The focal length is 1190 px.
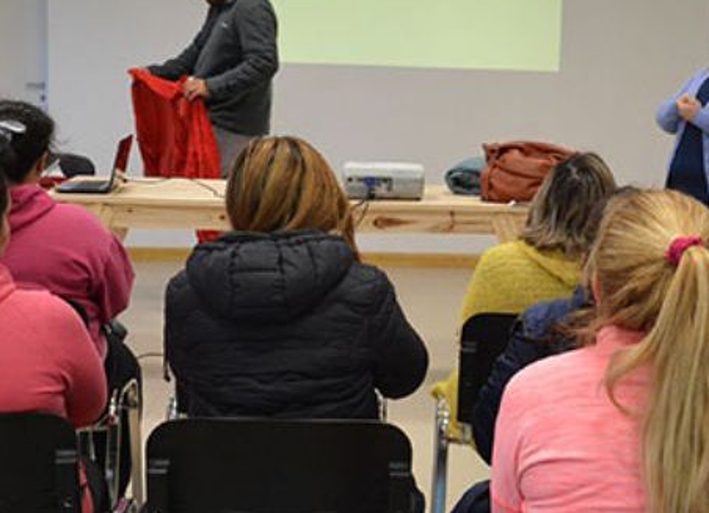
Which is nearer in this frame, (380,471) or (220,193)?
(380,471)

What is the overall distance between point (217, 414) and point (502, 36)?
5.22 metres

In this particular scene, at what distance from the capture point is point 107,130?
7.27 meters

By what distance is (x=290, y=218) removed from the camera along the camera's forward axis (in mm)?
2390

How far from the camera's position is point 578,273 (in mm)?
2728

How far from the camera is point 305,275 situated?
2146 mm

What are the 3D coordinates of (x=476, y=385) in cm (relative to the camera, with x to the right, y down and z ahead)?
(29, 31, 288)

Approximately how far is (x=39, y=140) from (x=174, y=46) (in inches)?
172

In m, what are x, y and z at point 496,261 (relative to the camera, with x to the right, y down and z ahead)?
(0.34, 0.01, 2.85)

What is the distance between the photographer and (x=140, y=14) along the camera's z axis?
7155mm

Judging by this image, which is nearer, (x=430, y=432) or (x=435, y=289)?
(x=430, y=432)

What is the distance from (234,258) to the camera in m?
2.18

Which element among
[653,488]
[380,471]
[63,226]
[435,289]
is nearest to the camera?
[653,488]

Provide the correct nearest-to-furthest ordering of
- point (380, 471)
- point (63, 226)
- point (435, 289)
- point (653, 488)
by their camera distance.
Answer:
point (653, 488) → point (380, 471) → point (63, 226) → point (435, 289)

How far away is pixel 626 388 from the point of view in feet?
4.91

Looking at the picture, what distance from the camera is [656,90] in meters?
7.11

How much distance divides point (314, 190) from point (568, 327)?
684 mm

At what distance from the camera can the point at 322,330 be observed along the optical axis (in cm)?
220

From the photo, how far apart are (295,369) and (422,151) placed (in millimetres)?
5133

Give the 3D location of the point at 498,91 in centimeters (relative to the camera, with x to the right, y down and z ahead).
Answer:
(87, -100, 716)

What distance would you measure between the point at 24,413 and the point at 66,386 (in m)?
0.20

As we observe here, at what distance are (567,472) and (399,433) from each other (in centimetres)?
56

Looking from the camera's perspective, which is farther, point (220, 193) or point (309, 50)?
point (309, 50)
